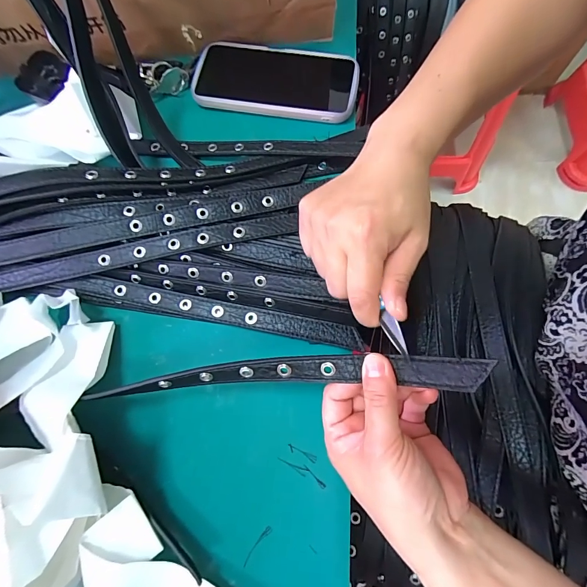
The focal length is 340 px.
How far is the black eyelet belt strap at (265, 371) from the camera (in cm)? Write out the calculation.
Opposite edges: (84, 396), (479, 388)
Physical size ≈ 26.1 cm
Size in the image = √((479 - 84)² + (396 - 388)²) = 395 px
Depth = focal length · physical size / size in the image = 340 · 26.1 / 395 = 22.5 cm
